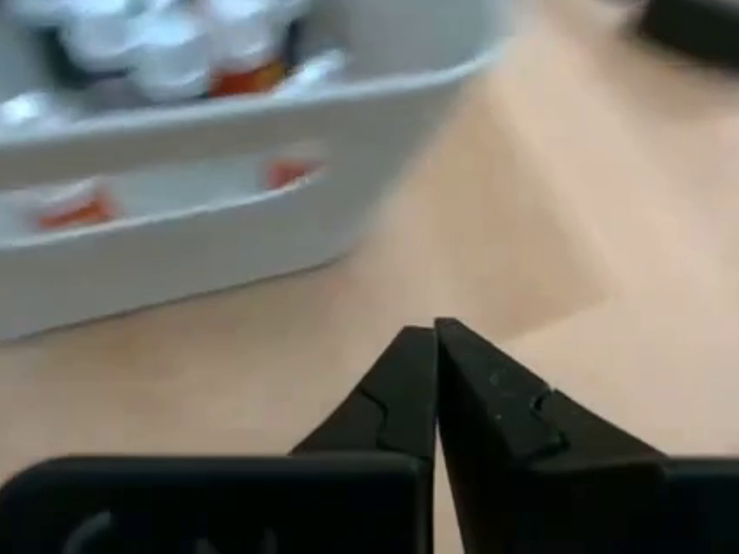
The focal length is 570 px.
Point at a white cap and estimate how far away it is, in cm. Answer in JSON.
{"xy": [172, 74], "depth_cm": 14.4}
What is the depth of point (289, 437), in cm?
14.1
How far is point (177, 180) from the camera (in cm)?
16.3
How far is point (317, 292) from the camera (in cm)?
16.0
